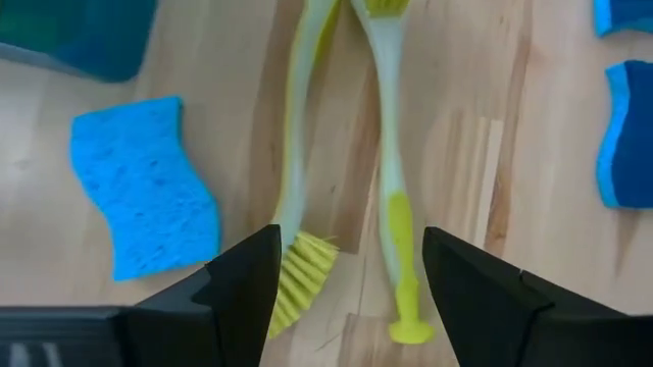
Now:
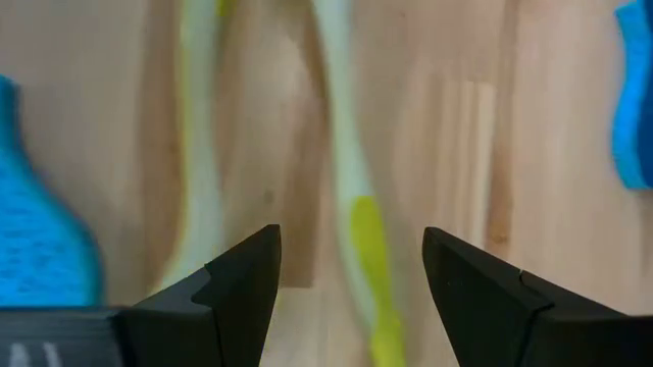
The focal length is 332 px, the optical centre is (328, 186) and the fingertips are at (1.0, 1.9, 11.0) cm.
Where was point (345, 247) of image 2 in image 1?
[383, 227]
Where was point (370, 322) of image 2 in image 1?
[395, 280]
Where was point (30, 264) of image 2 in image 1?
[186, 214]
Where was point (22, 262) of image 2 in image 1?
[182, 212]
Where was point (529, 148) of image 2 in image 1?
[526, 170]
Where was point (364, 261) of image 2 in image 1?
[396, 237]
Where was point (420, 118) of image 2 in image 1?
[445, 141]
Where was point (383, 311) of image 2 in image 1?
[405, 272]
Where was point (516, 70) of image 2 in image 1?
[521, 110]
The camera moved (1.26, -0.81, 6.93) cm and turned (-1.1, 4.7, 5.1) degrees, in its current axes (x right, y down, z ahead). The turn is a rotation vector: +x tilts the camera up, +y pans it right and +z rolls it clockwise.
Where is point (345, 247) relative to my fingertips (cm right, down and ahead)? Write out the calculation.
In image 1: (383, 227)
Lens distortion: small
Corrected for the turn = (383, 227) rotated by (1.1, -4.7, -5.1) degrees = (358, 216)
Disparity in y = 216 - 247 = -31 px
Pixels from centre = 216 - 186 = 30 px
Depth = (focal length · move down - pixels from centre · move ahead) / disparity = (332 · (-0.81) - 30 · 6.93) / (-31) = (-268.92 - 207.9) / (-31) = -476.82 / (-31) = 15.4 cm
Right of the camera = (x - centre x) · depth / focal length = (345 - 328) · 15.4 / 332 = 0.8 cm
Down from the camera = (y - centre y) · depth / focal length = (247 - 186) · 15.4 / 332 = 2.8 cm
From the fingertips = (right, down, depth) - fingertips = (0.8, 2.8, 15.4) - (1.0, 1.9, 11.0) = (-0.2, 0.9, 4.4) cm
If I closed now, would that point be between the fingertips? no
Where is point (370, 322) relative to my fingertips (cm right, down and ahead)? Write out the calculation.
In image 1: (395, 280)
Lens distortion: small
Corrected for the turn = (395, 280) rotated by (1.1, -4.7, -5.1) degrees = (374, 267)
Disparity in y = 267 - 322 = -55 px
Pixels from centre = 267 - 186 = 81 px
Depth = (focal length · move down - pixels from centre · move ahead) / disparity = (332 · (-0.81) - 81 · 6.93) / (-55) = (-268.92 - 561.33) / (-55) = -830.25 / (-55) = 15.1 cm
Right of the camera = (x - centre x) · depth / focal length = (370 - 328) · 15.1 / 332 = 1.9 cm
Down from the camera = (y - centre y) · depth / focal length = (322 - 186) · 15.1 / 332 = 6.2 cm
From the fingertips = (right, down, depth) - fingertips = (1.9, 6.2, 15.1) - (1.0, 1.9, 11.0) = (0.9, 4.3, 4.1) cm
If I closed now, would that point be between the fingertips? no
